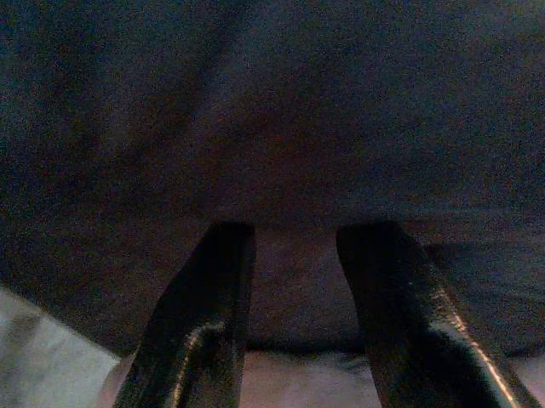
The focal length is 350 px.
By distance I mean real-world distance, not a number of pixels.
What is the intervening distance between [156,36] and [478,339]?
0.251 ft

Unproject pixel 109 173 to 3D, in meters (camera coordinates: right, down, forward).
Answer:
(-0.041, -0.008, 0.083)

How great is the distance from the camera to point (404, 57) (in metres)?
0.06

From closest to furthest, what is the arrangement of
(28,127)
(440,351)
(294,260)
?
(440,351), (28,127), (294,260)

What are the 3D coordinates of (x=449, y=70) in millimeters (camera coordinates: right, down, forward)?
(32, -25, 62)

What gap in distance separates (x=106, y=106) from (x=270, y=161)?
0.118ft

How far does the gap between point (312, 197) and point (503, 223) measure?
0.05 m

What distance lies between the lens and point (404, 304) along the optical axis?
0.06 meters

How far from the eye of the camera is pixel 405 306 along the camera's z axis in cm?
6.1

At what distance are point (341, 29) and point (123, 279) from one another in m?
0.12

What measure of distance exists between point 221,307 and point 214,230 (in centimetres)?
2.2

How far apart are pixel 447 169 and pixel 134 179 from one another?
0.235 feet

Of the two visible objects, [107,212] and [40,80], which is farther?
[107,212]

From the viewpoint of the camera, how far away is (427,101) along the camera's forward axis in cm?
6.4

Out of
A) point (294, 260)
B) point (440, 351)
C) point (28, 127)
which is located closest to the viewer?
point (440, 351)

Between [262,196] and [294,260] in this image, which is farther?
[294,260]

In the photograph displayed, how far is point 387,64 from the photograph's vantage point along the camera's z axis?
6.2 centimetres

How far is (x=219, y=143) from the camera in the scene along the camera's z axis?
7.2cm

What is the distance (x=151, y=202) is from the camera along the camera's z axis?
0.09 metres

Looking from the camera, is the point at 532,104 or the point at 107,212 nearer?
the point at 532,104

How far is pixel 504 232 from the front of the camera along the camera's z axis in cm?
8.4

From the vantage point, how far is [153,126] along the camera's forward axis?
72 mm

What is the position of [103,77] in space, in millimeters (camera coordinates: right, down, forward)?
(-34, -25, 67)
